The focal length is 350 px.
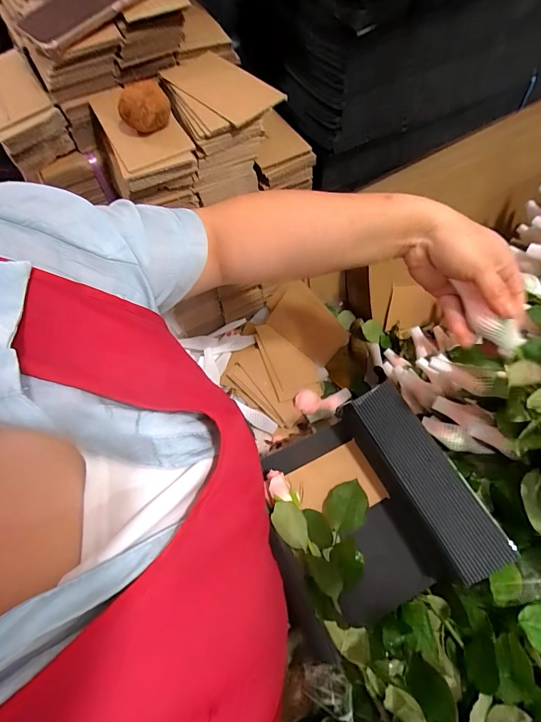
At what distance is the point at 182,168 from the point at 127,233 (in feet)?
0.59

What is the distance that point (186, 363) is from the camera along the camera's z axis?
0.29 m

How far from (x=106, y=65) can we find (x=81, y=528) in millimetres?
498

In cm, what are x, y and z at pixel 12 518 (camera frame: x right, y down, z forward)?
(-11.7, 7.1, 15.7)

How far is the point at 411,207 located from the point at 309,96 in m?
0.30

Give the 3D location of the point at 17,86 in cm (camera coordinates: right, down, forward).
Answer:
(-31.1, -33.7, 42.5)

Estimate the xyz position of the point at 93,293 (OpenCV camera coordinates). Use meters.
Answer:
(-0.117, -0.045, 0.229)

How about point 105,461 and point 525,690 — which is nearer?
point 105,461

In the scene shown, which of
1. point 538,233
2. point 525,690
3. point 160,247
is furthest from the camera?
point 538,233

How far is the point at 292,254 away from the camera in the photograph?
339 mm

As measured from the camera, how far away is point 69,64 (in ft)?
1.26

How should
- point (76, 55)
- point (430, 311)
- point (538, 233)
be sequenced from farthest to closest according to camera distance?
point (430, 311), point (538, 233), point (76, 55)

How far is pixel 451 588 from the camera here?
0.38 meters

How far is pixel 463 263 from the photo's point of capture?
0.29m

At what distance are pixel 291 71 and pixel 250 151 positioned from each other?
0.528 ft

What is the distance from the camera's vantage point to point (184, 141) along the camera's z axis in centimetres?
39.2

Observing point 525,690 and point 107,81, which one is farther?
point 107,81

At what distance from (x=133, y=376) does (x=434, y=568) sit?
395 mm

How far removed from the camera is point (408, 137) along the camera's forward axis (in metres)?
0.55

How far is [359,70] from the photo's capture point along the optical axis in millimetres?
400

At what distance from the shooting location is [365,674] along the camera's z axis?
0.33 meters

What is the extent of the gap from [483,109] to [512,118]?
92 mm

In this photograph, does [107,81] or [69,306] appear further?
[107,81]
